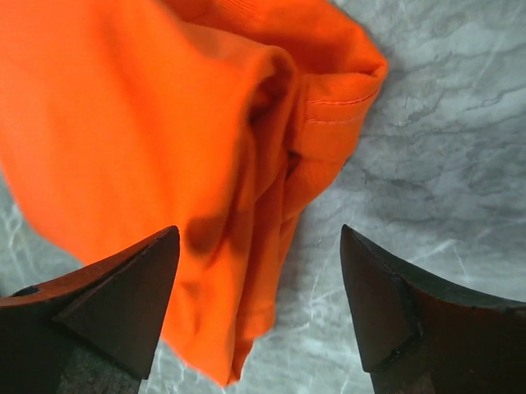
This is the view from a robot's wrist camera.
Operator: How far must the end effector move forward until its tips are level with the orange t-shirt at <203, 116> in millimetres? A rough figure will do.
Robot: 18 millimetres
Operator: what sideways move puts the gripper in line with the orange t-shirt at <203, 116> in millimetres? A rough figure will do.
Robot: Left by 20 millimetres
